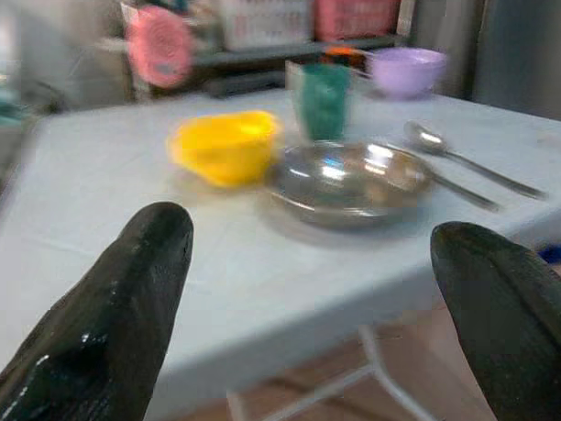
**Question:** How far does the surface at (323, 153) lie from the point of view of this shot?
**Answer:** The surface at (323, 153) lies at roughly 0.404 metres from the camera.

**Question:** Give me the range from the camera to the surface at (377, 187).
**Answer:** From the lens, the surface at (377, 187) is about 0.352 metres away.

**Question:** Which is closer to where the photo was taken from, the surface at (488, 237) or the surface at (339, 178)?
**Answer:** Of the two, the surface at (488, 237) and the surface at (339, 178), the one nearest the camera is the surface at (488, 237).

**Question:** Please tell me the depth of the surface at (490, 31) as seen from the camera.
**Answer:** The surface at (490, 31) lies at roughly 0.875 metres from the camera.

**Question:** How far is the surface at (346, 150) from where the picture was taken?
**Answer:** The camera depth at the surface at (346, 150) is 0.402 metres.

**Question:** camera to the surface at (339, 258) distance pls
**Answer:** From the lens, the surface at (339, 258) is about 0.273 metres away.

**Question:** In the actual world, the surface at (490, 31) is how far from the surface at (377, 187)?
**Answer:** A straight line from the surface at (490, 31) to the surface at (377, 187) would be 0.783 metres long.

